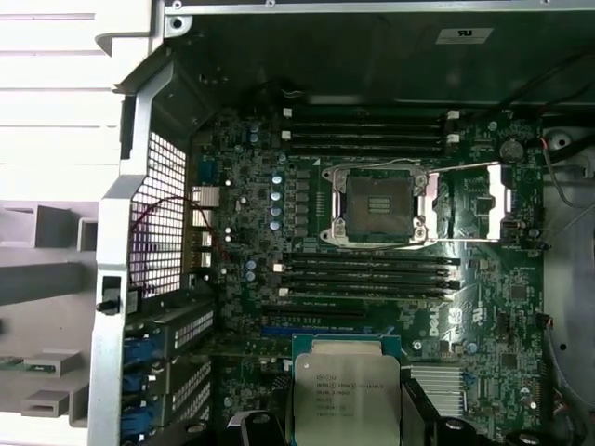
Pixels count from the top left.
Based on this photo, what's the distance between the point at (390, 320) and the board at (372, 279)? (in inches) approximately 1.5 inches
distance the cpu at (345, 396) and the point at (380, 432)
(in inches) approximately 0.7 inches
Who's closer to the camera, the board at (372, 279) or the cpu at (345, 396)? the cpu
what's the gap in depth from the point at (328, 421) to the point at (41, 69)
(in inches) approximately 9.2 inches
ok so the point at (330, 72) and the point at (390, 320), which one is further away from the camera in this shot the point at (390, 320)
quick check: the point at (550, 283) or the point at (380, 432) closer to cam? the point at (380, 432)
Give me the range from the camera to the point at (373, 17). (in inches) approximately 7.5 inches
